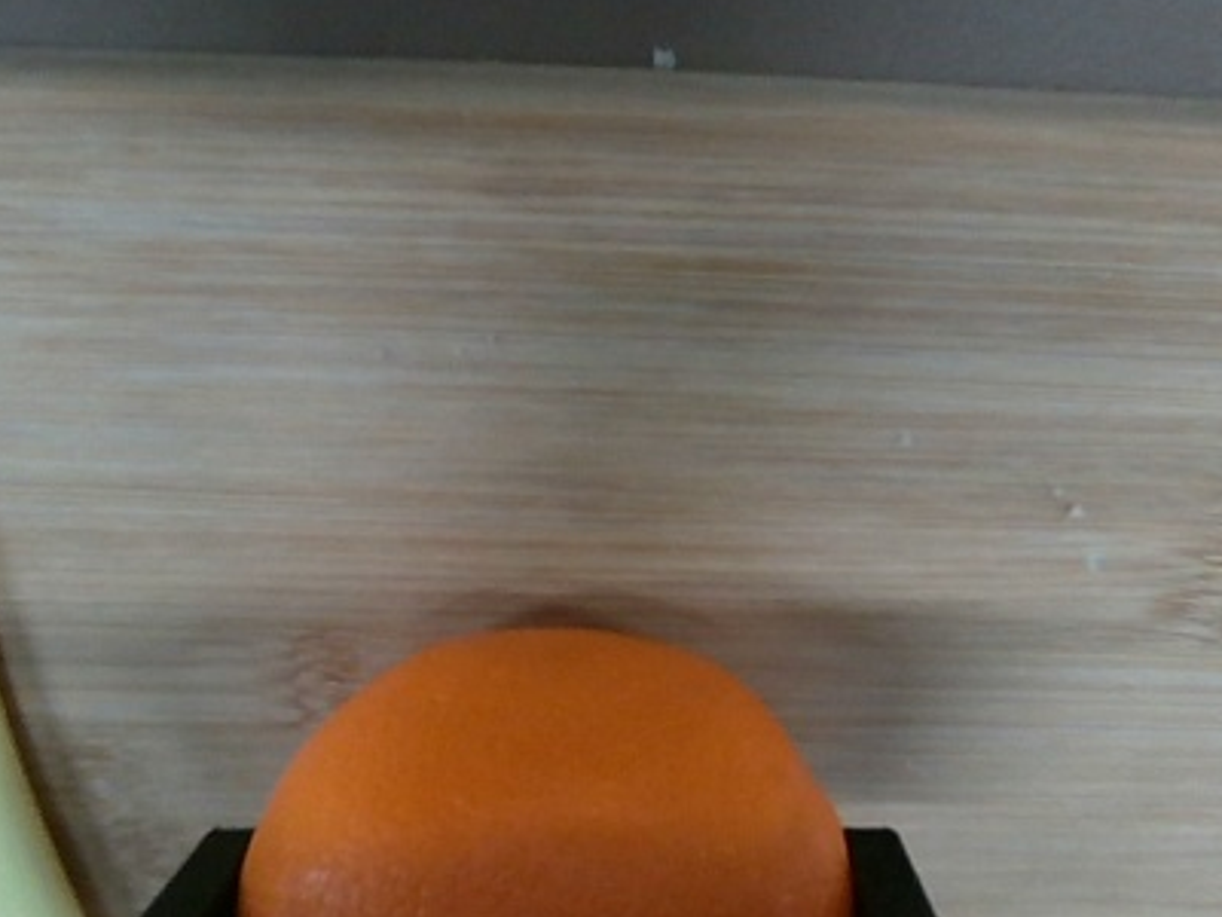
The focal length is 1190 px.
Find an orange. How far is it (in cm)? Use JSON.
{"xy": [545, 891], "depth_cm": 11.7}
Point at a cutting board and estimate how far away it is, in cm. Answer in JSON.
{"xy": [1110, 456], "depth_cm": 15.0}
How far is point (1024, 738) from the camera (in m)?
0.173
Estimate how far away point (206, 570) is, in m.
0.155
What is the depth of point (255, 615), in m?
0.159
